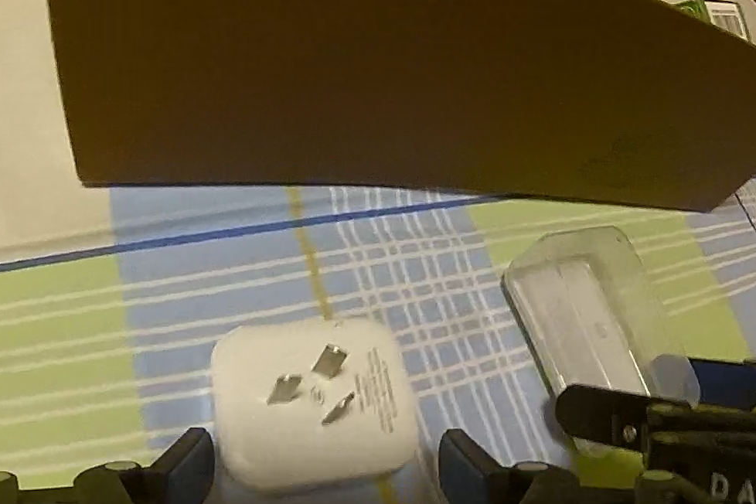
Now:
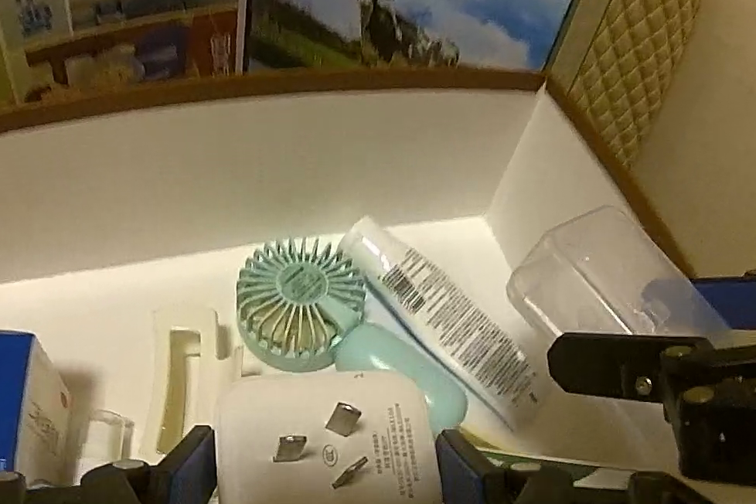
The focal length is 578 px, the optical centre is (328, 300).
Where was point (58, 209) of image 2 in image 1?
out of view
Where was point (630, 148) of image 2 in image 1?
hidden
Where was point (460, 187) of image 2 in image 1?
out of view
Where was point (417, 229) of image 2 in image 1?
out of view
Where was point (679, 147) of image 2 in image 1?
hidden
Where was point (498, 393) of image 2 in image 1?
hidden
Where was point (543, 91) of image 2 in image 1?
out of view
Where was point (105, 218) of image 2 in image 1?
out of view
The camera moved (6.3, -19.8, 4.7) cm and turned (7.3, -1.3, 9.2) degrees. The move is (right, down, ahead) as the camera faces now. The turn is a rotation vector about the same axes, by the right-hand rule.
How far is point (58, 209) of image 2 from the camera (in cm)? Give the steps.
Same point in image 1: out of view, so can't triangulate
Depth ≈ 25.7 cm
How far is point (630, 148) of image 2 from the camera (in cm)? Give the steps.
Same point in image 1: hidden, so can't triangulate
Depth ≈ 70.9 cm
